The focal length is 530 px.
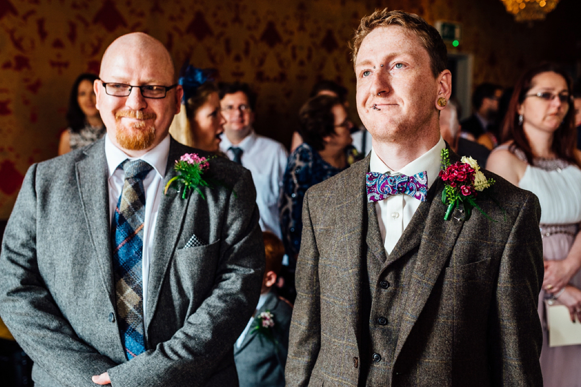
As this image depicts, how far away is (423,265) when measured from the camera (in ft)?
3.86

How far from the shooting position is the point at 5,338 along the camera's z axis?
3167 millimetres

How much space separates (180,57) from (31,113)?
1.40 meters

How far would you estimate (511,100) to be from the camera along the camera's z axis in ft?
7.61

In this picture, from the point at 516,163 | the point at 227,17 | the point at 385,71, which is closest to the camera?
the point at 385,71

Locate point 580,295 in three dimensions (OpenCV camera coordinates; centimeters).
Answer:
(119, 42, 211)

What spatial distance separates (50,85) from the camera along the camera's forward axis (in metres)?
4.12

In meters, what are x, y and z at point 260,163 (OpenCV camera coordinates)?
(-0.22, -0.22, 3.98)

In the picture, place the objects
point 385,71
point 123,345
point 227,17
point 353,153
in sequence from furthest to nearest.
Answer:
1. point 227,17
2. point 353,153
3. point 123,345
4. point 385,71

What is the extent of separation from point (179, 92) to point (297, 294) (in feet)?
2.39

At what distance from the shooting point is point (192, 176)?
1.53 m

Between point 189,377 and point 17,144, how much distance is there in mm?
3293

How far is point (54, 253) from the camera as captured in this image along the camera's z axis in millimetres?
1479

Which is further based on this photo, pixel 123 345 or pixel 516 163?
pixel 516 163

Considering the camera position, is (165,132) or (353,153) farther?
(353,153)

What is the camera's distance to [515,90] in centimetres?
232

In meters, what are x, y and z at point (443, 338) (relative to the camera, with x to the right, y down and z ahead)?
(0.34, 0.33, 1.16)

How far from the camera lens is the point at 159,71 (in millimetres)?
1534

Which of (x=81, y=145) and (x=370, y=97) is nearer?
(x=370, y=97)

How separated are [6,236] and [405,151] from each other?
45.7 inches

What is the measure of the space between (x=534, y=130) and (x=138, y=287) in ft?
5.79

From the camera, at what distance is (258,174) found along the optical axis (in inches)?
154

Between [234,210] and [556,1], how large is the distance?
5.03 metres
